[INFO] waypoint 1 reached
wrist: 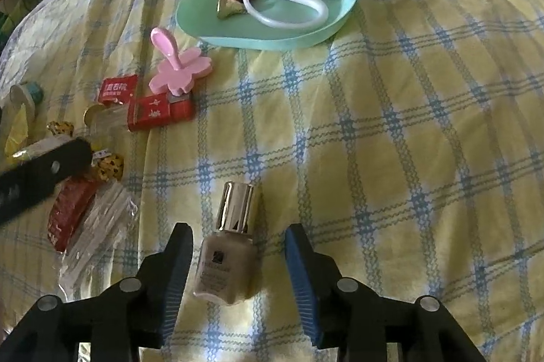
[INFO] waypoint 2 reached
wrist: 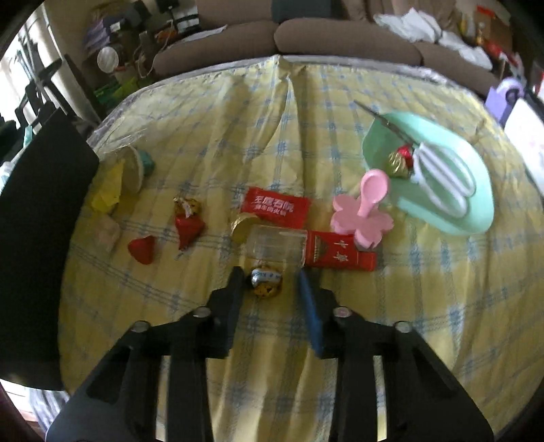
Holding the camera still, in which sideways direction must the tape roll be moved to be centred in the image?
Right.
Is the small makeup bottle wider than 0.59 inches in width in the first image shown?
Yes.
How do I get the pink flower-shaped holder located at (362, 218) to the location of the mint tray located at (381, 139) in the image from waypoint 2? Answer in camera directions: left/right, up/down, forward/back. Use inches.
Right 1.4 inches, up 2.7 inches, forward 1.1 inches.
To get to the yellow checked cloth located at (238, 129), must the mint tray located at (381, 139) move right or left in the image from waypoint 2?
Left.
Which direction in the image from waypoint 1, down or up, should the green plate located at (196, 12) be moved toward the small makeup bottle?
Down.
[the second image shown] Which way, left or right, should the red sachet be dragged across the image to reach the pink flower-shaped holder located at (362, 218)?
Right.
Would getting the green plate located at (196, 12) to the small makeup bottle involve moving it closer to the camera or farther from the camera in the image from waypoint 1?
Closer.
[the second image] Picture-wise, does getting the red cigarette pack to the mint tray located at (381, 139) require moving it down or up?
Up.
